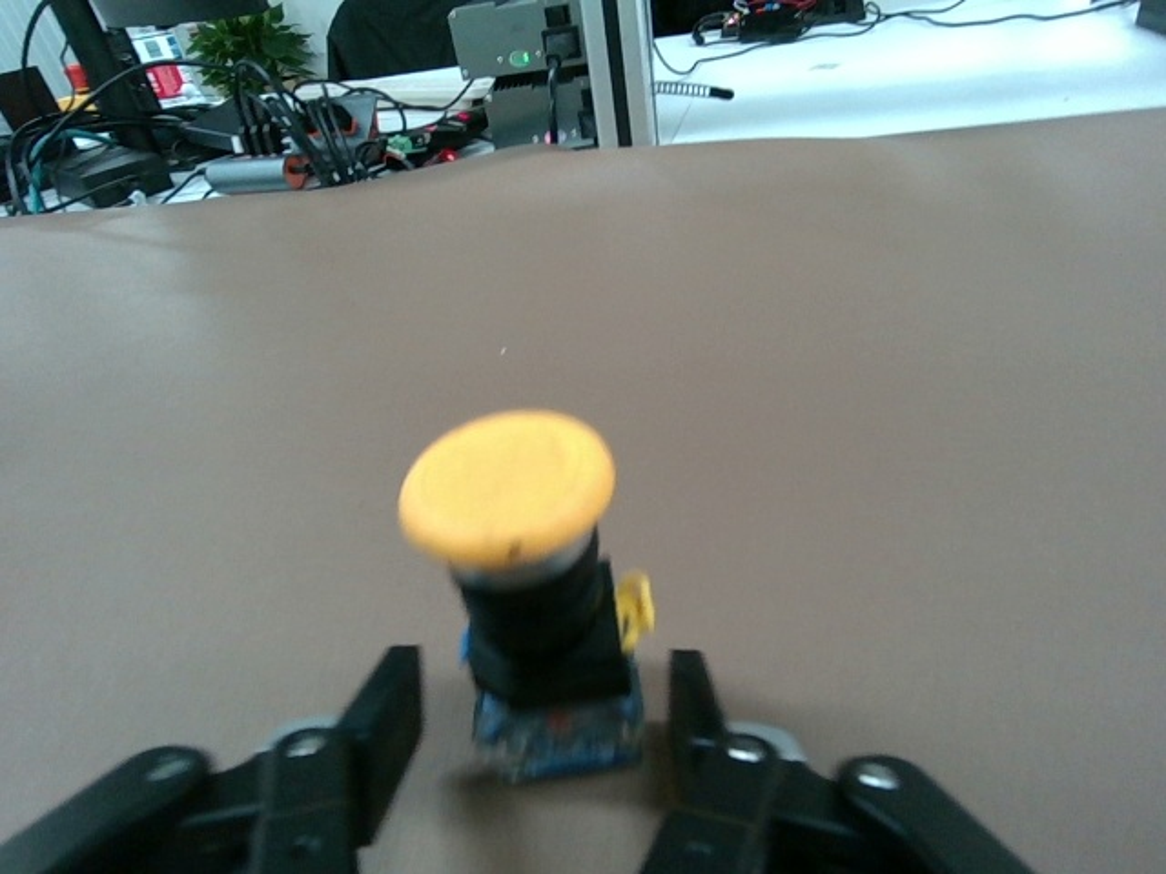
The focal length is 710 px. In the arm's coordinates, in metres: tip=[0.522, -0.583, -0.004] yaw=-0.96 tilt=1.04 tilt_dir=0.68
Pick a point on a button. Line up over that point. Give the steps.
Button: at (507, 485)
Where the gripper would land: (544, 711)
Gap right in the image ≈ 0.007 m, ignoring height (the point only appears left of the landing spot because of the viewpoint)
Gap up in the image ≈ -0.001 m
Image right, in the arm's axes = (cos(yaw), sin(yaw)) = (cos(-0.96), sin(-0.96)) = (0.574, -0.819)
Image up, in the arm's axes = (-sin(yaw), cos(yaw)) = (0.819, 0.574)
Move = gap right × image right + gap up × image up = 0.007 × (0.574, -0.819) + (-0.001) × (0.819, 0.574) = (0.003, -0.006) m
New position = tip + move = (0.522, -0.583) + (0.003, -0.006) = (0.525, -0.589) m
Length of the move = √(0.003² + (-0.006)²) = 0.007 m
Lined up to begin with (within 0.02 m)? 0.007 < 0.02, so yes
